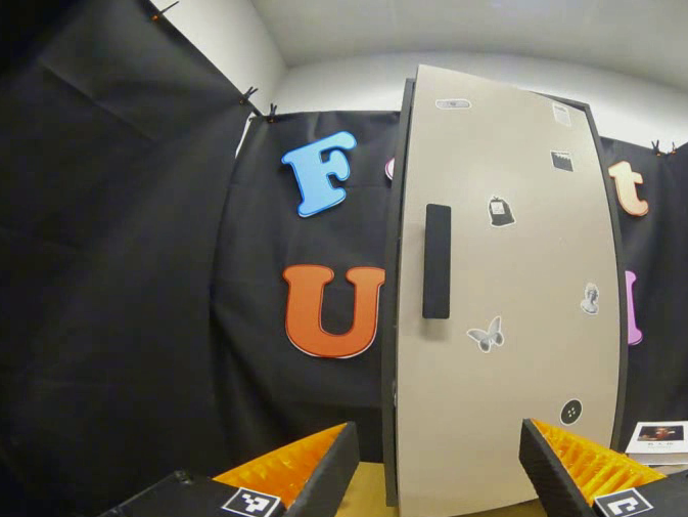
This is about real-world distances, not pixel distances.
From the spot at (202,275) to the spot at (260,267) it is 17.8 centimeters.
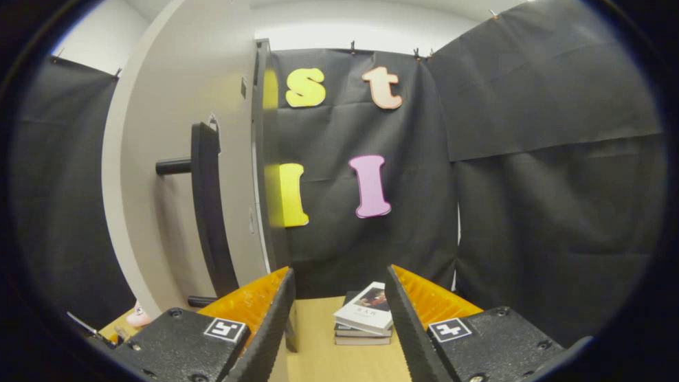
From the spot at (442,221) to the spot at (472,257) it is 25.3 centimeters.
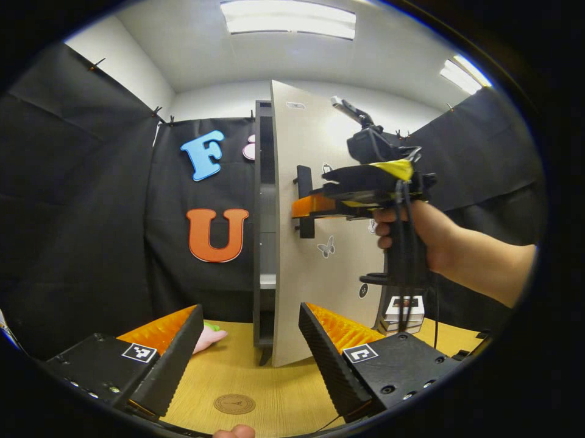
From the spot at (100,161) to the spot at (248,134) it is 80.5 centimeters.
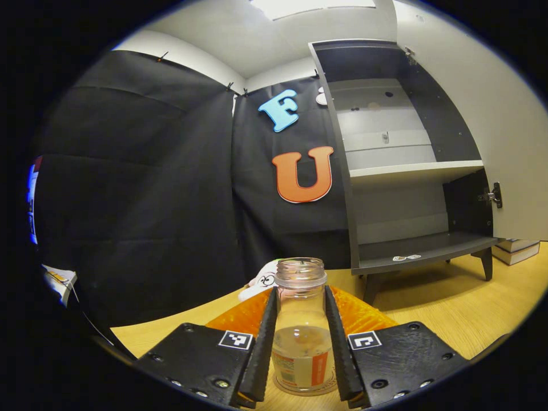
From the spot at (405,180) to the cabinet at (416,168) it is 9.3 centimeters.
